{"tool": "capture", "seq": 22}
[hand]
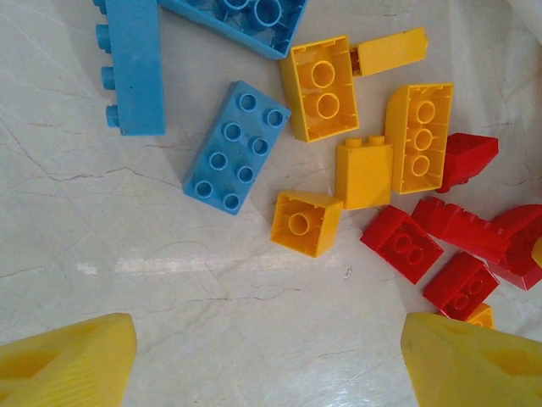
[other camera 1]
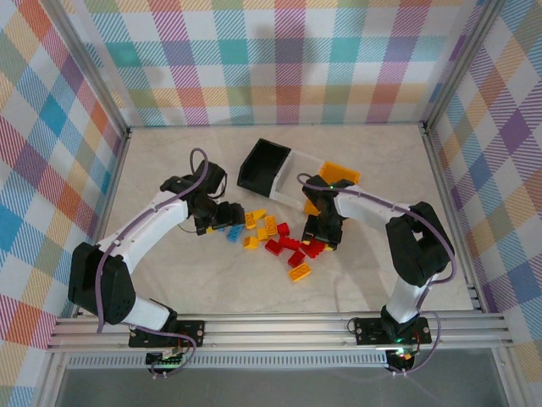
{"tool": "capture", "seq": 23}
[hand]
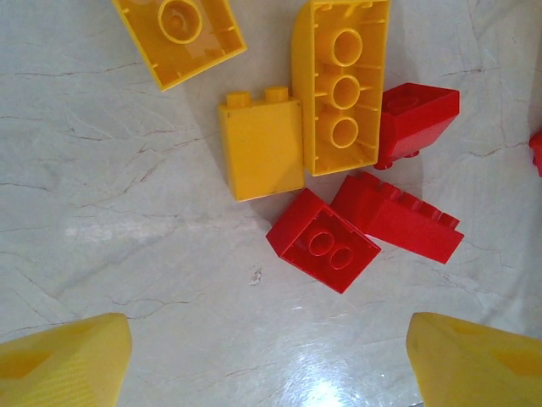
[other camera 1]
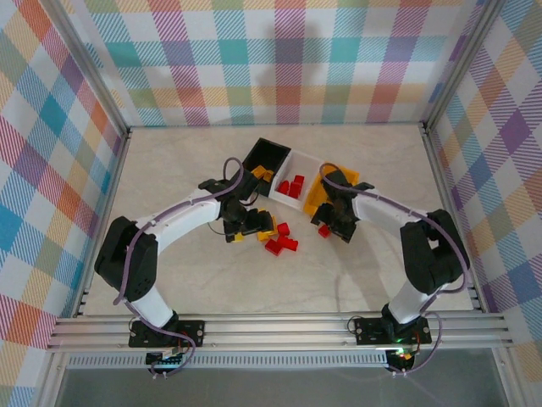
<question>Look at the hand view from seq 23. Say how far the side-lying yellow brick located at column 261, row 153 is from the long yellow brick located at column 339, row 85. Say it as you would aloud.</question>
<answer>Four centimetres.</answer>
